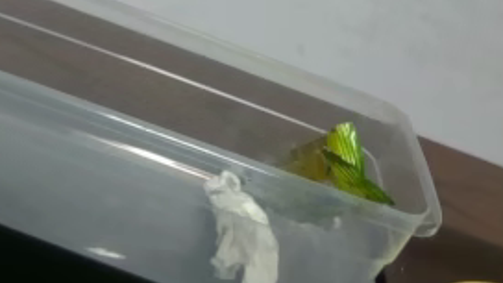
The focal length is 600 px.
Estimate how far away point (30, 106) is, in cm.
26.6
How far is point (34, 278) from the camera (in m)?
0.277
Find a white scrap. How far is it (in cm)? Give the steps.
Location: (248, 246)
Edge pixels: (216, 240), (272, 234)
Size in the image = sqrt((272 - 216)**2 + (240 - 234)**2) = 56 px
Actual size ~ 2.7 cm
Depth = focal length * actual size / size in the image = 600 * 2.7 / 56 = 28.9 cm
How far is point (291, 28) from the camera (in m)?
0.580
